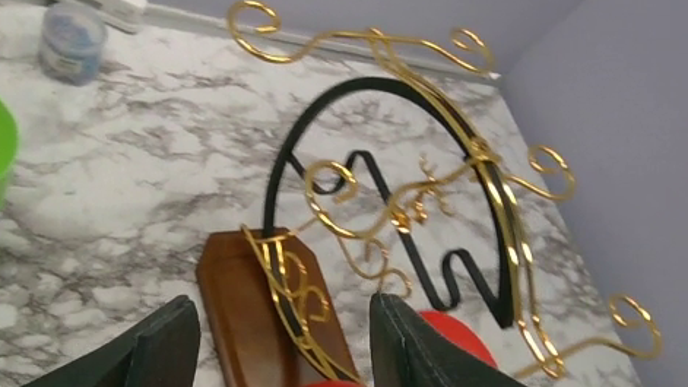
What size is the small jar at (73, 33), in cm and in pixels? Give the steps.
Physical size ≈ 7.5 cm
Opposite edges: (64, 80), (79, 5)
Size in pixels = √((79 − 64)² + (80 − 5)²) = 76 px
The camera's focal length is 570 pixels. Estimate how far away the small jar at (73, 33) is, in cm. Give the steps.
Distance from the camera = focal length × physical size ÷ size in pixels = 570 × 7.5 ÷ 76 = 56.2 cm
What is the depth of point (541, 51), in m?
0.993
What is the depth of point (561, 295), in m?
0.825
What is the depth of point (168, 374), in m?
0.115
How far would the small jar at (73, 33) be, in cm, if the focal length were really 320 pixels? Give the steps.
Distance from the camera = focal length × physical size ÷ size in pixels = 320 × 7.5 ÷ 76 = 31.6 cm
